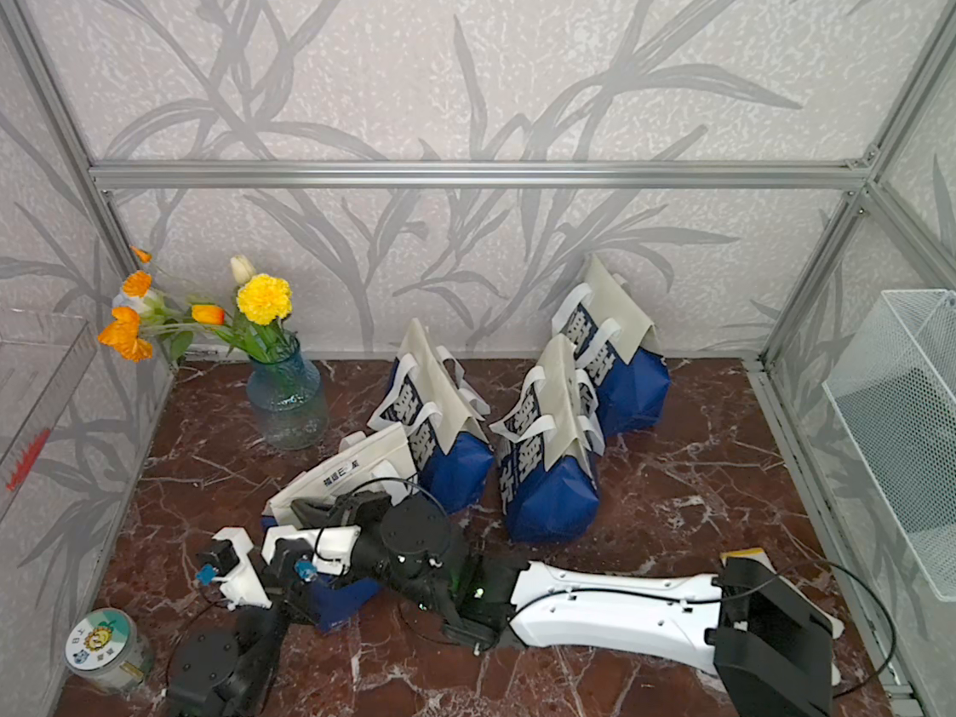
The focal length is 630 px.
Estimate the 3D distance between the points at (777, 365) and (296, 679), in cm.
105.6
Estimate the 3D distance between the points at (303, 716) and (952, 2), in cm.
123.4
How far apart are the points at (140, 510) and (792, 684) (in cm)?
93.4
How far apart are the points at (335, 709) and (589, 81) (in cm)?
92.6
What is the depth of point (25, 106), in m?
0.849
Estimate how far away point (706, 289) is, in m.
1.168
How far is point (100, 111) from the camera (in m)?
0.897
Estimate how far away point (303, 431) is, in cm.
110.2
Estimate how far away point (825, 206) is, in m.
1.028
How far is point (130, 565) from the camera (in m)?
0.955
